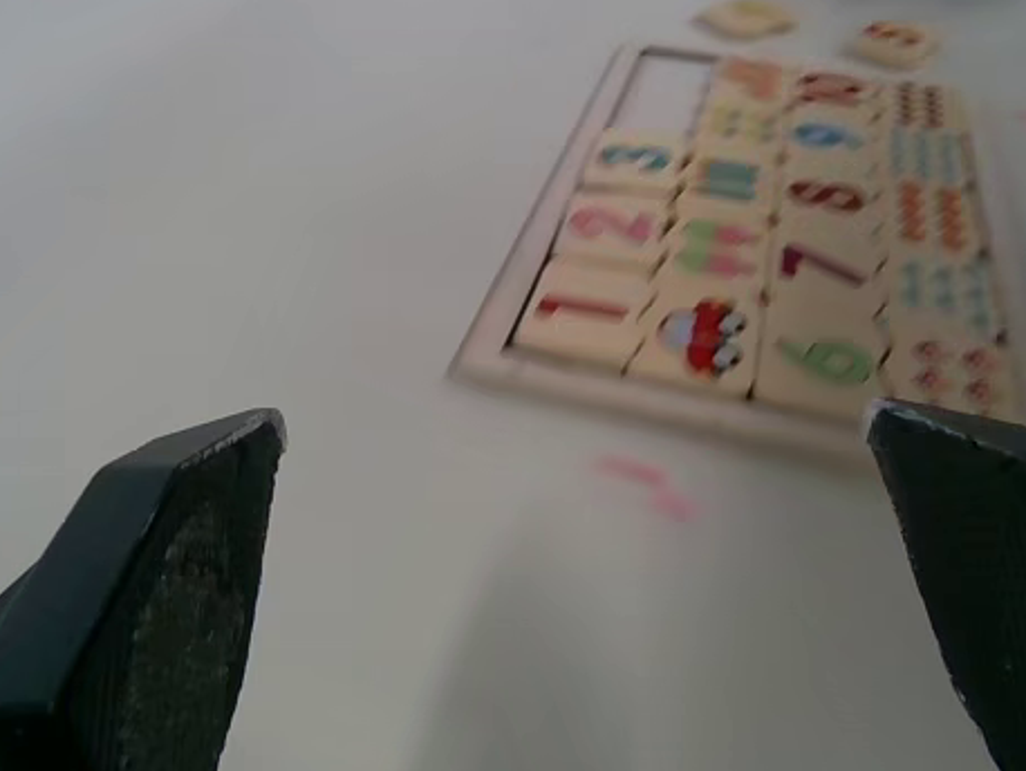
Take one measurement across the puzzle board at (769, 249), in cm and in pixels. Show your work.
Physical size ~ 13.0 cm
Opposite edges: (531, 213), (1020, 288)
Apparent size = sqrt((1020 - 531)**2 + (288 - 213)**2) = 495 px
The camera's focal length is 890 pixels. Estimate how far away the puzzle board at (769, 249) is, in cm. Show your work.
Distance from the camera = focal length * physical size / apparent size = 890 * 13.0 / 495 = 23.4 cm
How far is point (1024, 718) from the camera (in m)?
0.073
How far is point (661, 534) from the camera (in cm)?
16.9
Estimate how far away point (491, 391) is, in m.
0.196
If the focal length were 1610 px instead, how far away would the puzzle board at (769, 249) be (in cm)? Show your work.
Distance from the camera = focal length * physical size / apparent size = 1610 * 13.0 / 495 = 42.3 cm
